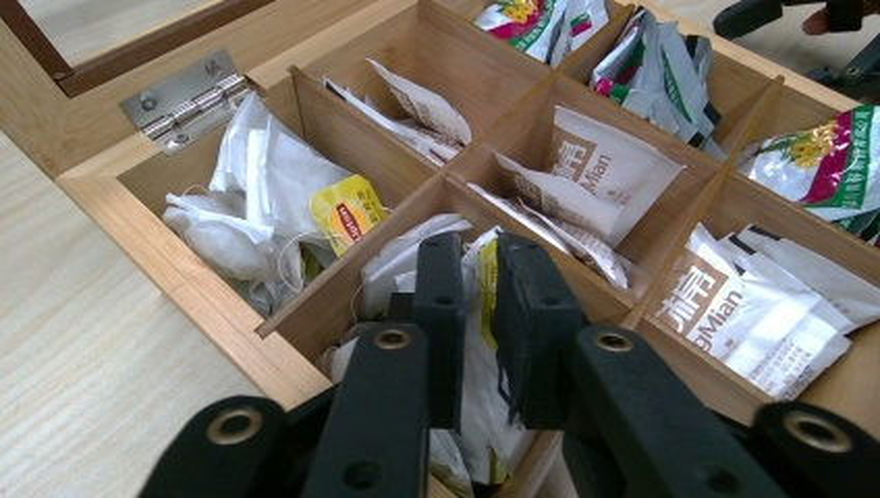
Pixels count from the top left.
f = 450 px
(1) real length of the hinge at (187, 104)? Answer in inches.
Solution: 1.4in
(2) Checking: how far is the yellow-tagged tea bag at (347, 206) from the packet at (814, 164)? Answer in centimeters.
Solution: 17.7cm
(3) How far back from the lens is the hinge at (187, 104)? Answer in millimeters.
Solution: 148mm
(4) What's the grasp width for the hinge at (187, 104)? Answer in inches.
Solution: 0.8in
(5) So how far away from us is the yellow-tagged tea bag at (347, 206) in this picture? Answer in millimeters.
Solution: 149mm
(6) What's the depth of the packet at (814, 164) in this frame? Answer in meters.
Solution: 0.172m
